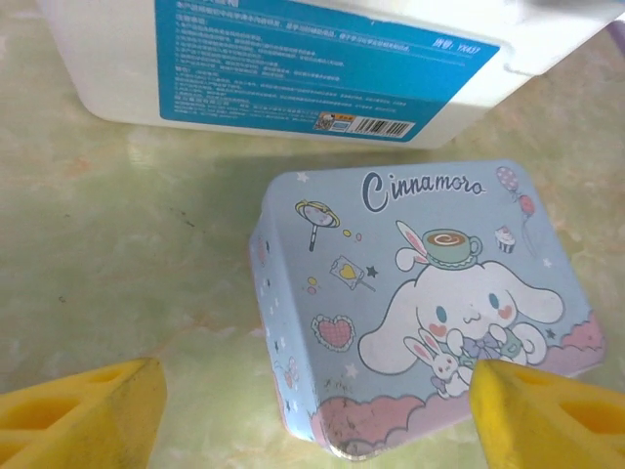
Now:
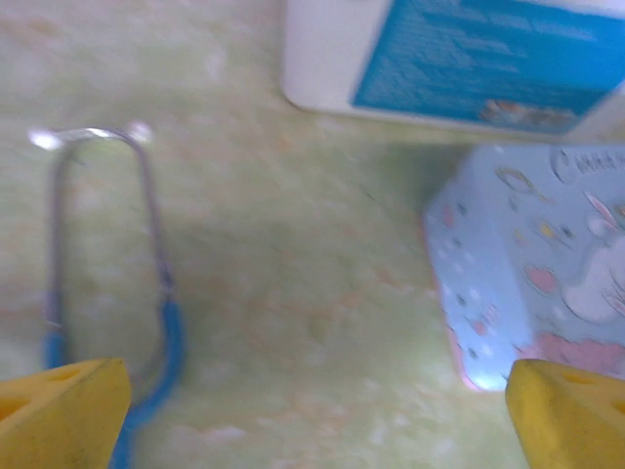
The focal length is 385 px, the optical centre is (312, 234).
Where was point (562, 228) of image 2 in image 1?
[367, 266]
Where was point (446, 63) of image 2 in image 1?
[255, 71]
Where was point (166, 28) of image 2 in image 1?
out of view
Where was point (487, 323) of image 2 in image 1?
[292, 377]
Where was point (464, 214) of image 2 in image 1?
[269, 252]
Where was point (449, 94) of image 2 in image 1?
[273, 103]
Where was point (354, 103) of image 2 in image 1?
[163, 114]
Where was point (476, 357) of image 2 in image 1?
[289, 410]
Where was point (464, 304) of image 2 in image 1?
[278, 350]
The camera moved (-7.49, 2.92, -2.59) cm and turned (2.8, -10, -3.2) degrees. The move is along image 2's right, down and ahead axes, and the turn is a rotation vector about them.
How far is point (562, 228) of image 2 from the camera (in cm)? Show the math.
In image 1: (367, 266)
Lens distortion: small
Corrected for the turn = (367, 266) rotated by (-2.8, 10, 3.2) degrees = (436, 292)
Disparity in x = 436 - 562 = -126 px
Pixels from centre = 436 - 312 = 124 px
Depth = (focal length * move right - pixels from centre * move ahead) / disparity = (385 * (-7.49) - 124 * (-2.59)) / (-126) = (-2883.65 - (-321.16)) / (-126) = -2562.49 / (-126) = 20.3 cm
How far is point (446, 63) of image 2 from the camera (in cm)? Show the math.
In image 1: (255, 71)
Lens distortion: small
Corrected for the turn = (255, 71) rotated by (-2.8, 10, 3.2) degrees = (331, 93)
Disparity in x = 331 - 446 = -115 px
Pixels from centre = 331 - 312 = 19 px
Depth = (focal length * move right - pixels from centre * move ahead) / disparity = (385 * (-7.49) - 19 * (-2.59)) / (-115) = (-2883.65 - (-49.21)) / (-115) = -2834.44 / (-115) = 24.6 cm
